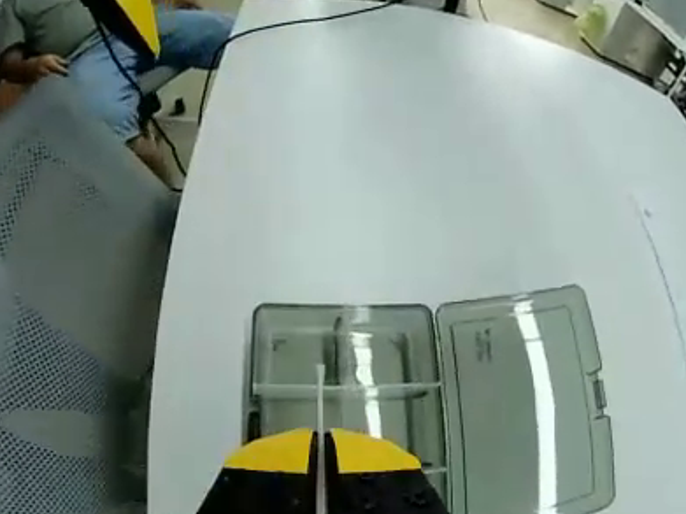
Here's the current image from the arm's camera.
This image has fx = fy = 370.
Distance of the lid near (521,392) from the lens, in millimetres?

Approximately 216 mm.

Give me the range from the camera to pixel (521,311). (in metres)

Depth: 0.240 m.

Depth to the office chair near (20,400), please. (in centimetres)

16.0 cm, roughly.

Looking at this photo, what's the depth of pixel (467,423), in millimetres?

I'd say 210 mm.

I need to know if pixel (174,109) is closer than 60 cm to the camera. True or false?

false

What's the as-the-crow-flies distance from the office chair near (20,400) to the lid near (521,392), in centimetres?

It's about 33.7 cm.

